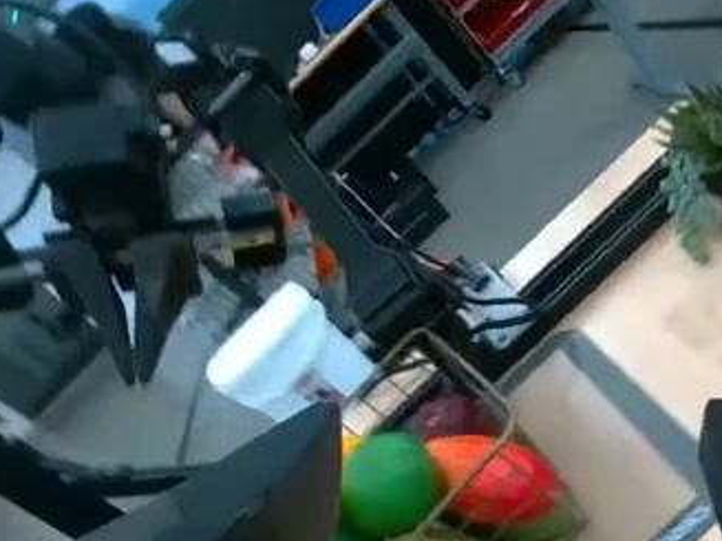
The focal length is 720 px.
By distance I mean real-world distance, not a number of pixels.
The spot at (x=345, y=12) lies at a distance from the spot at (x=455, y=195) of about four feet.
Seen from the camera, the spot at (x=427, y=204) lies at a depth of twelve feet.
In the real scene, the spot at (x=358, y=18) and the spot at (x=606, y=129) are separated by six feet, point to point.
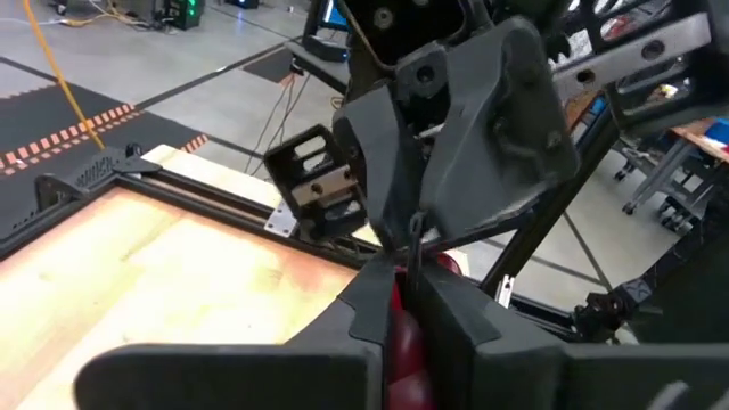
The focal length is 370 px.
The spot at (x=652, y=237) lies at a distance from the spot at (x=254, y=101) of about fourteen feet.
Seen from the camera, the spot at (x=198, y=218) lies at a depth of two feet.
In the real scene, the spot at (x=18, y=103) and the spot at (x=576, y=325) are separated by ten feet, point to point.
